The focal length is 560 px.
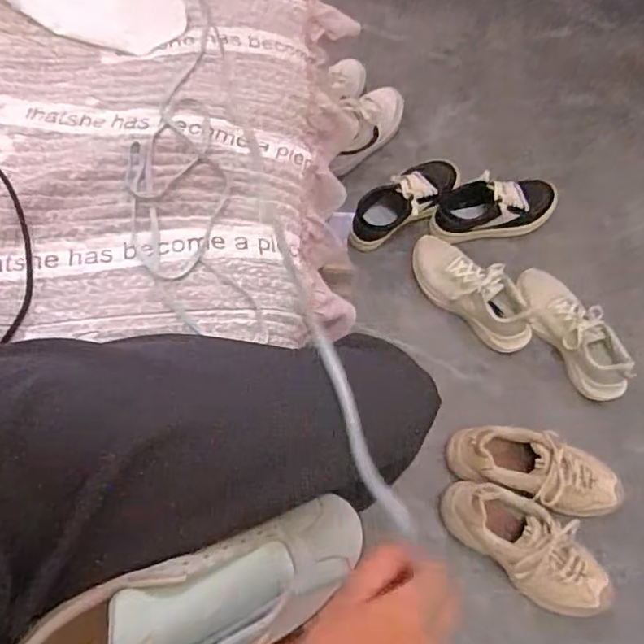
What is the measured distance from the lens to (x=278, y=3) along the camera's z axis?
0.67m

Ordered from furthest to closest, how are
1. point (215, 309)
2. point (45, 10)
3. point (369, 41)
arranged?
1. point (369, 41)
2. point (45, 10)
3. point (215, 309)

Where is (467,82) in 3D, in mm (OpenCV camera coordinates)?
(326, -538, 1249)

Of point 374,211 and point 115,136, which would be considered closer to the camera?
point 115,136

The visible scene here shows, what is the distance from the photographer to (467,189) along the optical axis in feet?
3.38

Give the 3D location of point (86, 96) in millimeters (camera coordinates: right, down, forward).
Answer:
(-245, -234, 578)

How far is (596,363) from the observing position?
0.91 metres

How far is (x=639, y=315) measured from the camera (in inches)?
38.88

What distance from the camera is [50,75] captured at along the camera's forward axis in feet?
1.92

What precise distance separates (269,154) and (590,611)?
0.77 m

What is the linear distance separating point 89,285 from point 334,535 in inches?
12.11

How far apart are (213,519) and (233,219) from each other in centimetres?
28.6

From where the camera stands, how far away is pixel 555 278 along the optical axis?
99.1 centimetres

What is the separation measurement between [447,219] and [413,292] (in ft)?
0.51

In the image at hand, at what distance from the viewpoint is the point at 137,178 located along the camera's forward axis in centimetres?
54.0

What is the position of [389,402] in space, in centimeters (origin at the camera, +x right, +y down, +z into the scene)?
(5.8, 7.0, 48.3)

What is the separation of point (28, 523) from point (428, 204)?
875 millimetres

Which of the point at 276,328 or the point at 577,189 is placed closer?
the point at 276,328

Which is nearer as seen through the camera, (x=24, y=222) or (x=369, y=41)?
(x=24, y=222)

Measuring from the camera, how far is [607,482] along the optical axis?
2.783 ft

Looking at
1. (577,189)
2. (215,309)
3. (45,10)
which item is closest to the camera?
(215,309)

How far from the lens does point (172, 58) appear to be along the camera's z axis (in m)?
0.59

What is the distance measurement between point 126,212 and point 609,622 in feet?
2.82
